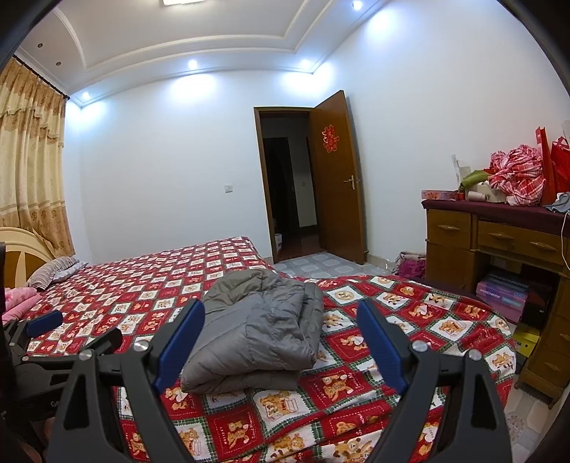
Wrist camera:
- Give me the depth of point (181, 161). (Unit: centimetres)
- ~225.2 cm.
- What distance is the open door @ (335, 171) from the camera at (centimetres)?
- ~240.9 cm.
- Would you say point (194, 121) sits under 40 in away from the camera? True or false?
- False.
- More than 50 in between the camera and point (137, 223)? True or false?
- True.
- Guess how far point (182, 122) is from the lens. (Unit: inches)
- ~84.8 in.
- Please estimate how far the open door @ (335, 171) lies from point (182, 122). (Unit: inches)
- ~75.8 in.
